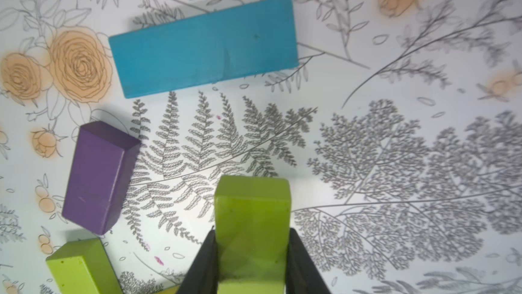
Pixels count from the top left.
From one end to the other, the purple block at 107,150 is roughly 6 cm.
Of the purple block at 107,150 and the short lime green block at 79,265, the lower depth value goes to the purple block.
